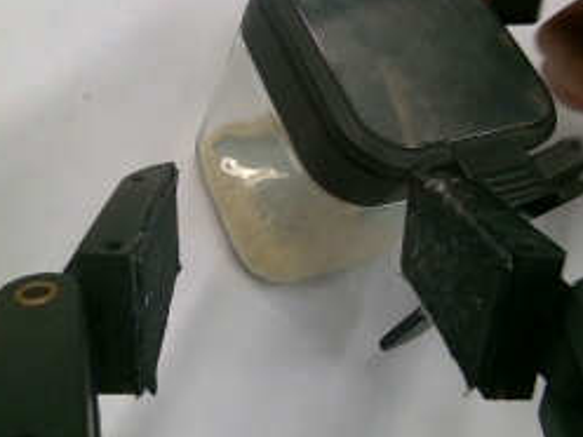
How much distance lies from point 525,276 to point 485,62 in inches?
3.77

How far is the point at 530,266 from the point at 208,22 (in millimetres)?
205

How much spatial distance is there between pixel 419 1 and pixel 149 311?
12.5cm

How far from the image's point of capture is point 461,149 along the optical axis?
0.401ft

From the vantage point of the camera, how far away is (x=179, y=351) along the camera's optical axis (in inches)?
6.52

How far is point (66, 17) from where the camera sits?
8.18 inches

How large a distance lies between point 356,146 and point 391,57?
0.108 ft

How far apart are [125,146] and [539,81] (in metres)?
0.14

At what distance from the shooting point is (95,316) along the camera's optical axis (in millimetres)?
75

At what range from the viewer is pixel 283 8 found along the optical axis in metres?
0.13

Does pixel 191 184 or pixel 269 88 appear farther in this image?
pixel 191 184

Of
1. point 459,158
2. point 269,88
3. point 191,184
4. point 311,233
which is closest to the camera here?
point 459,158

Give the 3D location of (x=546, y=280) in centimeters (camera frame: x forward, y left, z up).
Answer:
(7.3, -3.4, -0.8)

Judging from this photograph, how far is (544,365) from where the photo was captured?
78 mm

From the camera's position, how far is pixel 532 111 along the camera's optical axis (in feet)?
0.47

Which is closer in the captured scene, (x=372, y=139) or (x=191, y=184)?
(x=372, y=139)

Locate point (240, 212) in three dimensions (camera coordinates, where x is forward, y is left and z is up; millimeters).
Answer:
(178, 18, 2)

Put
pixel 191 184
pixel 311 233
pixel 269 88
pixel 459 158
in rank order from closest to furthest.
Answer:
1. pixel 459 158
2. pixel 269 88
3. pixel 311 233
4. pixel 191 184

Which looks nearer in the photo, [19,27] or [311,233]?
[311,233]

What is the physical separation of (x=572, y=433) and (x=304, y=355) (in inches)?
4.67

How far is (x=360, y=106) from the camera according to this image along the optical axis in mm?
128

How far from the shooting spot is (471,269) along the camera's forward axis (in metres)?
0.08

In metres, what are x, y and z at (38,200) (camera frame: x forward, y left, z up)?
(0.169, 0.088, 0.006)
